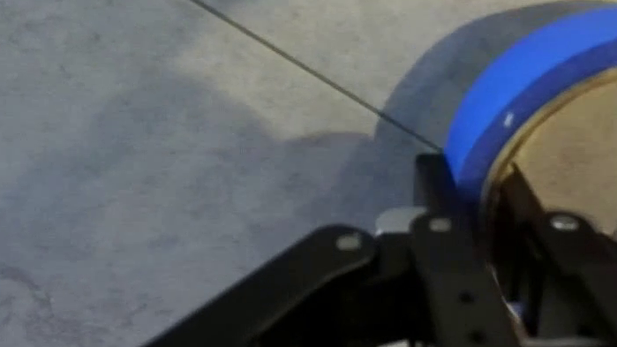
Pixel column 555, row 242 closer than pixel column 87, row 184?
Yep.
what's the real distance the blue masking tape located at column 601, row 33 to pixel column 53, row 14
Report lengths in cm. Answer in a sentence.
Taking depth into account, the blue masking tape located at column 601, row 33 and pixel column 53, row 14 are 13.0 centimeters apart.
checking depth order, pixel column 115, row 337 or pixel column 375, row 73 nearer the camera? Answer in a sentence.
Between pixel column 115, row 337 and pixel column 375, row 73, the one that comes first in depth is pixel column 375, row 73.
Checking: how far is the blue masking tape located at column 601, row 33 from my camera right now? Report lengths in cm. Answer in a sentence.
The camera is separated from the blue masking tape located at column 601, row 33 by 13.5 centimeters.
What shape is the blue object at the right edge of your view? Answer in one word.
Round
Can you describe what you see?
I see a roll of blue tape by my black gripper, above a grey surface with a thin dark line and some shadows on it.
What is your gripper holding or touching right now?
A roll of blue tape.
